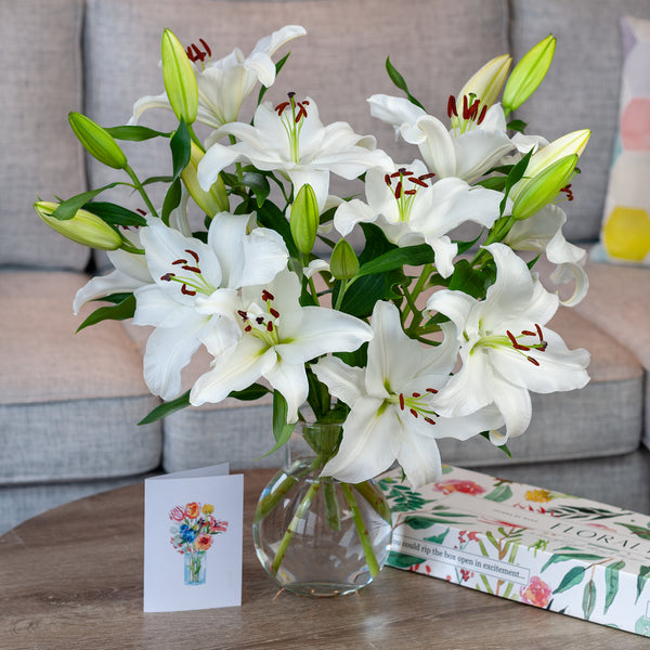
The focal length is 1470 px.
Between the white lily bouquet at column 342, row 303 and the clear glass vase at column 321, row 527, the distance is 0.24 m.
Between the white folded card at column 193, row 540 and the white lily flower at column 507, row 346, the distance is 0.39 m.
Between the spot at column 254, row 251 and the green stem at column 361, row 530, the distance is 0.37 m.
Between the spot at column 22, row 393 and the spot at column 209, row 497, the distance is 0.69 m.
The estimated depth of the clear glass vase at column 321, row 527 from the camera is 1.49 m.
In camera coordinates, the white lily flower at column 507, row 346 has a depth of 1.33 m.
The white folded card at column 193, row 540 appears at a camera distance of 1.49 m.
